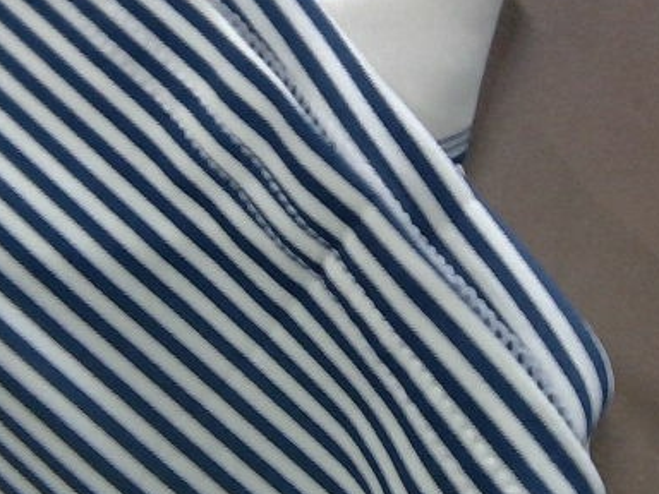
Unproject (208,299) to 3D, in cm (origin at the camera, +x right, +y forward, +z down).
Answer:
(-2.2, 14.4, 1.0)

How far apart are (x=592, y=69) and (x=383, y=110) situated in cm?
4.6

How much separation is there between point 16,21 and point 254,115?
0.05 metres

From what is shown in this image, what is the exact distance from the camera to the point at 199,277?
5.69 inches

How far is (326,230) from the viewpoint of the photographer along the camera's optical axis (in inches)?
5.50

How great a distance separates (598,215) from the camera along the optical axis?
152mm

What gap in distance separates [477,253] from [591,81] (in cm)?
4.7

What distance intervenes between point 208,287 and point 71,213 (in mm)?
28

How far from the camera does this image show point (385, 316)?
0.442 ft

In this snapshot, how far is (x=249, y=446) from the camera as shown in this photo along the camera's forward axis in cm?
14.3

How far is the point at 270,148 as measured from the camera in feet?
0.47

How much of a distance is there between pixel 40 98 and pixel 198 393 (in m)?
0.06

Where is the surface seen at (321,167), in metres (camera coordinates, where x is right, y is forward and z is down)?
(-0.001, 0.140, -0.014)

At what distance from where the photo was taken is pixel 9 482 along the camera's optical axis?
0.493 feet

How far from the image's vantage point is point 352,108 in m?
0.14

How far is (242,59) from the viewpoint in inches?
5.80

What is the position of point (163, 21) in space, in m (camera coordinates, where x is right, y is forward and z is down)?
(-0.030, 0.151, -0.041)

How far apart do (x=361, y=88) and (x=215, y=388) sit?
0.197 feet
